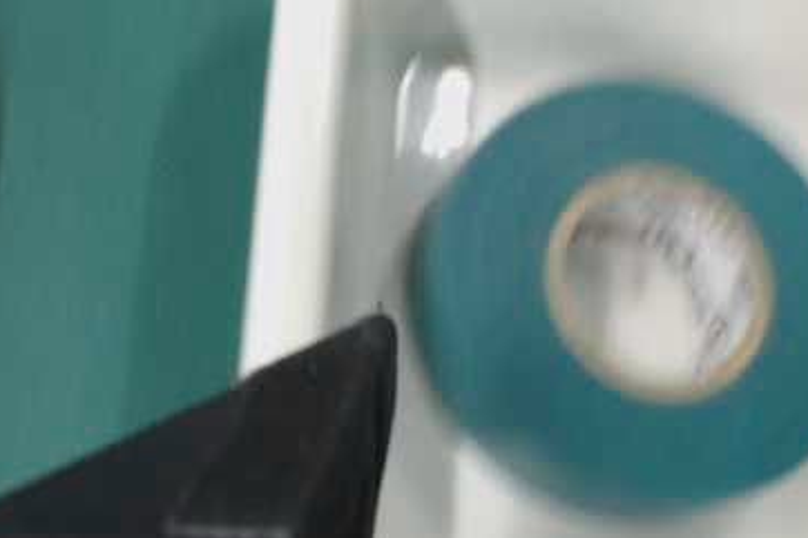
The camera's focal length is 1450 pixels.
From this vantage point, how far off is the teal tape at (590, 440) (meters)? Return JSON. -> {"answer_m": 0.224}
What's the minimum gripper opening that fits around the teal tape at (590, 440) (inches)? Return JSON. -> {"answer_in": 2.8}
